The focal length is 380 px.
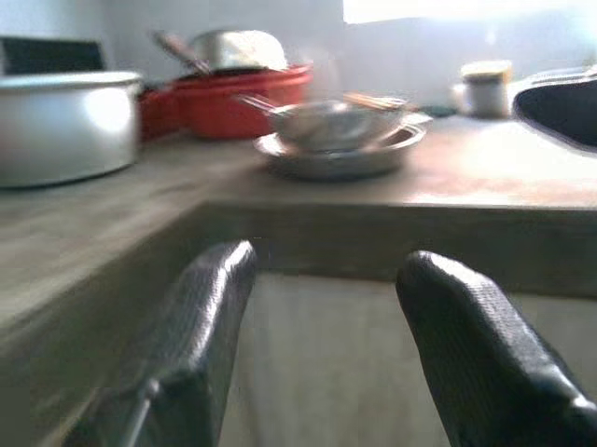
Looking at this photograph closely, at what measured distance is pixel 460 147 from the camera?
481 millimetres

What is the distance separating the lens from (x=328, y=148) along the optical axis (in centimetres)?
37.0

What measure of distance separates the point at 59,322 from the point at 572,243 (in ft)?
1.180

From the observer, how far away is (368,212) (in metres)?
0.322

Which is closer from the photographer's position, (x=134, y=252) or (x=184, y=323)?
(x=184, y=323)

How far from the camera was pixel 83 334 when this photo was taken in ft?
0.796

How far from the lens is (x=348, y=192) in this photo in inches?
13.85

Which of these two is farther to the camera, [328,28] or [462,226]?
[328,28]

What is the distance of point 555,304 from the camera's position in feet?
1.060

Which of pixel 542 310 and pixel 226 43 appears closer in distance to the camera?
pixel 542 310

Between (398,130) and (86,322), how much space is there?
1.243ft

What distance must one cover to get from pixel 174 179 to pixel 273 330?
21.3 cm

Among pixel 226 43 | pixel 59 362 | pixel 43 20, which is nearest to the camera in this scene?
pixel 59 362

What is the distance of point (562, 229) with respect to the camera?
0.932 feet

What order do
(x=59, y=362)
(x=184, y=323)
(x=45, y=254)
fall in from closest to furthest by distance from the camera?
1. (x=184, y=323)
2. (x=59, y=362)
3. (x=45, y=254)

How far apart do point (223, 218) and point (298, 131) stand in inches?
4.39

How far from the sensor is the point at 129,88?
49.7 centimetres

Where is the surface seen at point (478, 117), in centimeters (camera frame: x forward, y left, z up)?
(68.7, -32.0, 18.8)

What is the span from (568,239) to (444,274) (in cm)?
26.7

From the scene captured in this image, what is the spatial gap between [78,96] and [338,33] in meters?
0.569

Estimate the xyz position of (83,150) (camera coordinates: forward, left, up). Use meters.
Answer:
(0.456, 0.266, 0.085)

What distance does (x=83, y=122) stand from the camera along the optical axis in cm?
44.4

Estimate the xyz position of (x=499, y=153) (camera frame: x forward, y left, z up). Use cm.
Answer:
(43.7, -22.9, 7.8)
